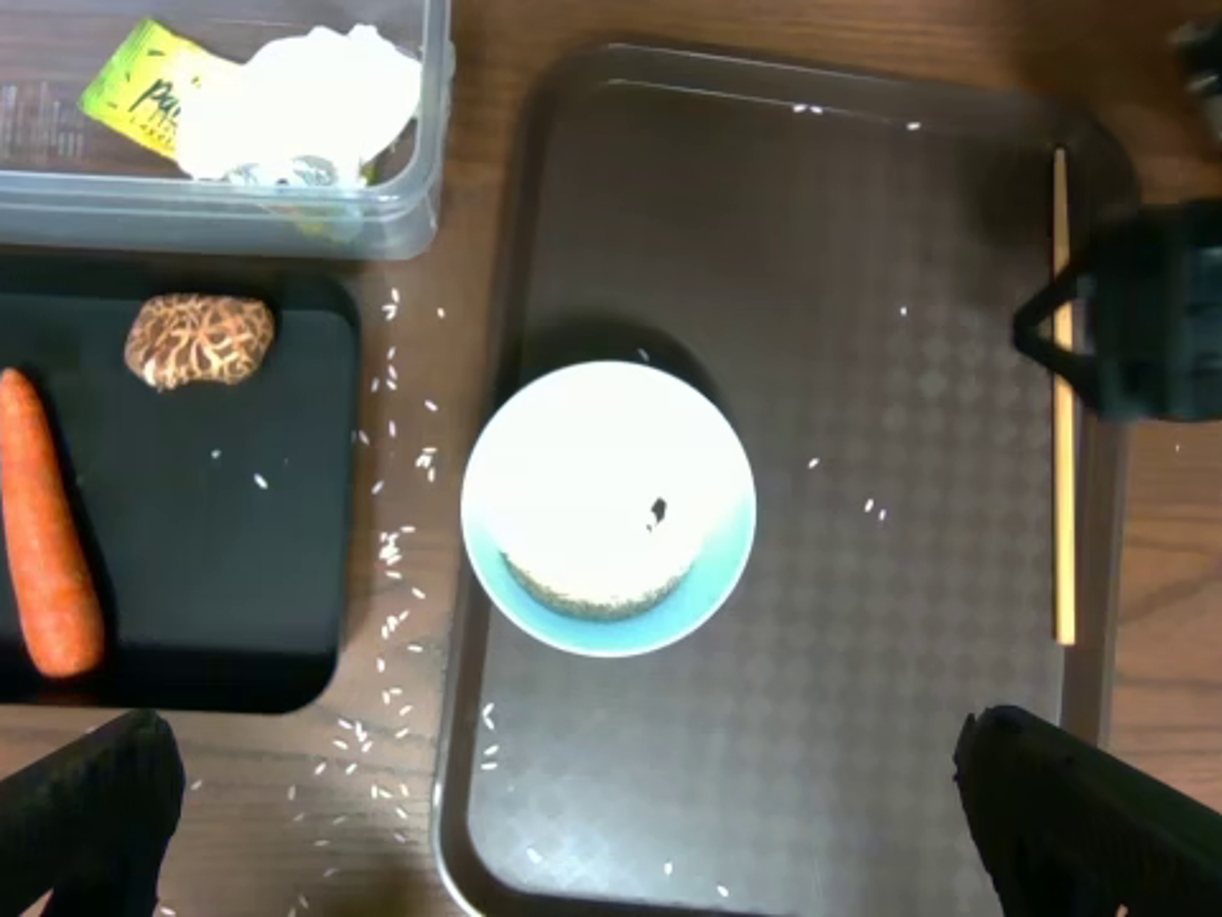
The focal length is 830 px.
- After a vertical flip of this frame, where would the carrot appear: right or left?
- left
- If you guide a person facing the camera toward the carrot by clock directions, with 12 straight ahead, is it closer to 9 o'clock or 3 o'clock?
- 3 o'clock
